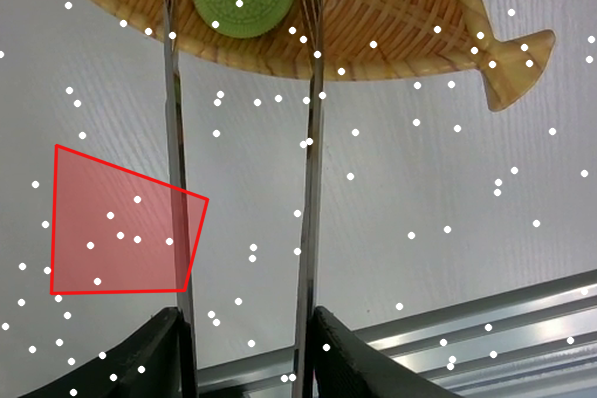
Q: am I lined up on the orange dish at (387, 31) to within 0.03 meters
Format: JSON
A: {"result": false}
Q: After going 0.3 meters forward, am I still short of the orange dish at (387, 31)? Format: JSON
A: {"result": false}
